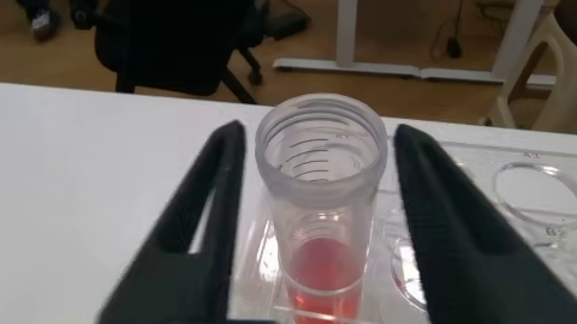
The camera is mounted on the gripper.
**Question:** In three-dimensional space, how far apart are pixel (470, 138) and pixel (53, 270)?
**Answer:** approx. 10 inches

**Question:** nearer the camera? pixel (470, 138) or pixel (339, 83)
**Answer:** pixel (470, 138)

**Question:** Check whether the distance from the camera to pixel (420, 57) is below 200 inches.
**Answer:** yes

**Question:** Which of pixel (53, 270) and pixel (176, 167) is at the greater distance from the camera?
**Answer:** pixel (176, 167)

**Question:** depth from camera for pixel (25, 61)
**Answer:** approx. 70 inches

